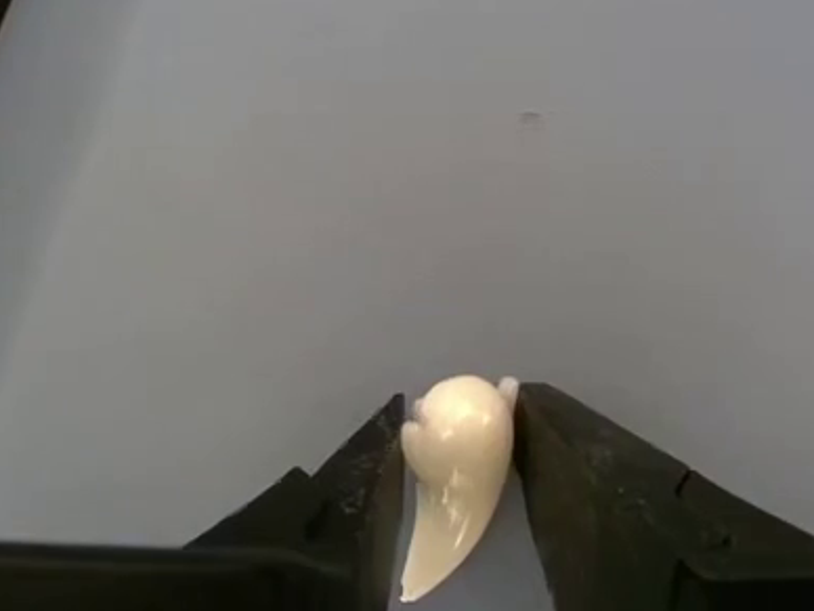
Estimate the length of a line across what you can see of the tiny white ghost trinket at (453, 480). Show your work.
Actual size ≈ 2.8 cm
Edge pixels: (446, 577), (462, 376)
Size in pixels = √((462 - 446)² + (577 - 376)²) = 202 px
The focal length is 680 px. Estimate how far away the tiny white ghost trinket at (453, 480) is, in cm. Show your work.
Depth = focal length × actual size / size in pixels = 680 × 2.8 / 202 = 9.4 cm
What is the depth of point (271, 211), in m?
0.111
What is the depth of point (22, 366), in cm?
11.1
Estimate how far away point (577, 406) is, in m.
0.094
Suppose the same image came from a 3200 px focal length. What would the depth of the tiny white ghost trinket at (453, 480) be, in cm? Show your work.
Depth = focal length × actual size / size in pixels = 3200 × 2.8 / 202 = 44.4 cm
